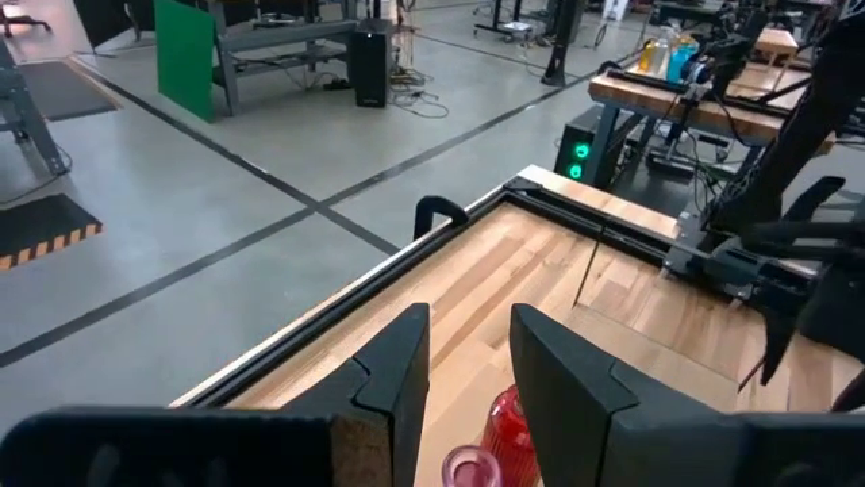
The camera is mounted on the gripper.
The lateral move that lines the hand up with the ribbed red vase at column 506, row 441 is 0.038m to the right.
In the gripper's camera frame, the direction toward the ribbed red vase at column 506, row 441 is down.
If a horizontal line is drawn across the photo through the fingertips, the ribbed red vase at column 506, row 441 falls below it.
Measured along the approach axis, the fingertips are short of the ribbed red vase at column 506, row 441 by 0.140m.
